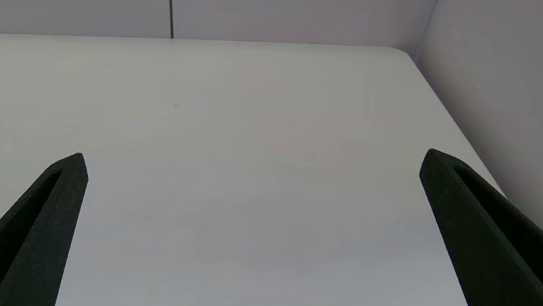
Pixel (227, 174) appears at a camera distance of 0.454 m.
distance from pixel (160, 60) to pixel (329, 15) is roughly 0.264 m
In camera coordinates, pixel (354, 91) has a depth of 0.637 m.
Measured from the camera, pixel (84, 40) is 0.658 m away.
